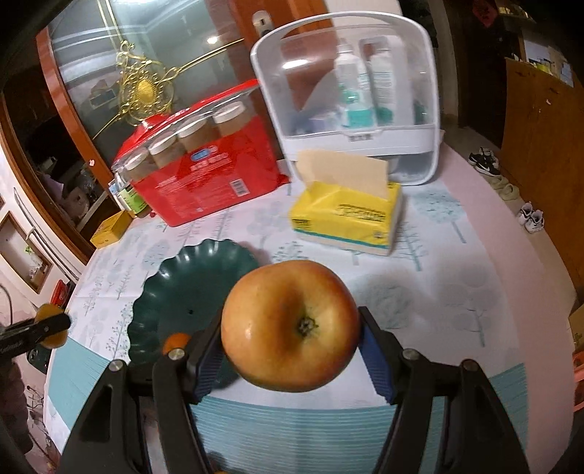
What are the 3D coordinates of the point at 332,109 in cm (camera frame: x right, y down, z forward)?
(5.9, -20.9, 28.0)

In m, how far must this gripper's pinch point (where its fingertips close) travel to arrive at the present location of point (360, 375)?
0.119

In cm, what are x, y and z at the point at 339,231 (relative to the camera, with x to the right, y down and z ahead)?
(5.8, -2.4, 27.1)

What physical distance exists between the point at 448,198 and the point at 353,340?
0.326m

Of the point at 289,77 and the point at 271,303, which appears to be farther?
the point at 289,77

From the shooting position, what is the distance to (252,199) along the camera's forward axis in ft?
1.427

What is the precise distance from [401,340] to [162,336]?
1.015ft

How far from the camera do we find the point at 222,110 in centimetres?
30.5

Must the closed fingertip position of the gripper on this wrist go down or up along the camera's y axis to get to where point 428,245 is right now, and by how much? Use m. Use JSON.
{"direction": "up", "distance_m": 0.043}

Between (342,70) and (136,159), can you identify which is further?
(136,159)

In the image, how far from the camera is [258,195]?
0.429 meters

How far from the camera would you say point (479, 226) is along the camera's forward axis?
240 mm

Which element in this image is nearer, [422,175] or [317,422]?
[317,422]

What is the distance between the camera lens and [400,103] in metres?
0.241

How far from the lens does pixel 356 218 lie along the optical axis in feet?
0.812

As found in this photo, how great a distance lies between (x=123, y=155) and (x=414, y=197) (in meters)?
0.533

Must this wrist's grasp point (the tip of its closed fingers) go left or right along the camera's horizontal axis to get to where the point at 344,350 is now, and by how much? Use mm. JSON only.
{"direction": "right", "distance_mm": 21}

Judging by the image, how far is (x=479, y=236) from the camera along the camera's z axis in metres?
0.231

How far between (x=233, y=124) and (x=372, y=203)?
24.8 cm

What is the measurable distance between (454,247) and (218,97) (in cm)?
41.5

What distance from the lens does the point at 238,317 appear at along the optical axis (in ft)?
0.282

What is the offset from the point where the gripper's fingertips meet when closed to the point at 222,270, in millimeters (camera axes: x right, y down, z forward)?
(-102, -8, 182)

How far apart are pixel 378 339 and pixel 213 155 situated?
36.5 cm

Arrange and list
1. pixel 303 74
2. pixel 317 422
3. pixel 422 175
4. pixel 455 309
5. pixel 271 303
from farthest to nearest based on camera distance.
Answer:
pixel 422 175
pixel 303 74
pixel 455 309
pixel 317 422
pixel 271 303

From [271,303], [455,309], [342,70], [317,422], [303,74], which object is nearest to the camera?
[271,303]

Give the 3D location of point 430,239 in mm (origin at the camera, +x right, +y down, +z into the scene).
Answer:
(183, -15, 256)

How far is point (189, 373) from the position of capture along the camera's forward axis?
6.6 cm
